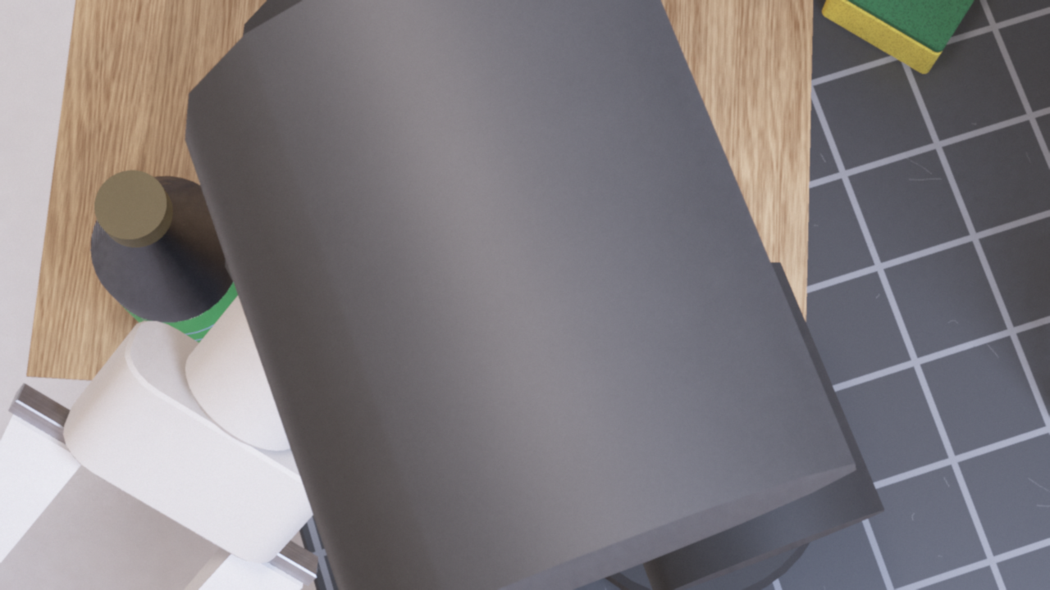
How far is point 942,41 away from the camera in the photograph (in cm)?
89.4

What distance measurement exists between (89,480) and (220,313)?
36.61 inches

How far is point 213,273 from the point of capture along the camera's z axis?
749mm

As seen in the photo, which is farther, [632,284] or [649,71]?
[649,71]

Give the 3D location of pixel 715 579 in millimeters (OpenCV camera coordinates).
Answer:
(94, 141, 829)

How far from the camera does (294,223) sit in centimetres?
31.1

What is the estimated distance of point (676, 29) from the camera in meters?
0.934

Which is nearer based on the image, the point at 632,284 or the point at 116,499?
the point at 632,284

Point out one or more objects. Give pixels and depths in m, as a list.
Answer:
- bottle (161, 251): 0.720 m

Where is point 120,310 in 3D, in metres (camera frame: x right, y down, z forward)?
(-0.216, 0.008, 0.896)

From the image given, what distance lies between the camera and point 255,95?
0.315 meters

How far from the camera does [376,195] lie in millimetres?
301

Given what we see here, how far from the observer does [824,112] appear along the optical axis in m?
0.925

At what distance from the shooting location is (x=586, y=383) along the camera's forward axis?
0.290 meters

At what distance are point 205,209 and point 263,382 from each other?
0.205 metres

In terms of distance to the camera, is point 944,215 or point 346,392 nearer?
point 346,392

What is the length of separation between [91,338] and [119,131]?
0.381ft

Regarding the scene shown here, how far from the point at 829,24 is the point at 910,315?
0.170 m
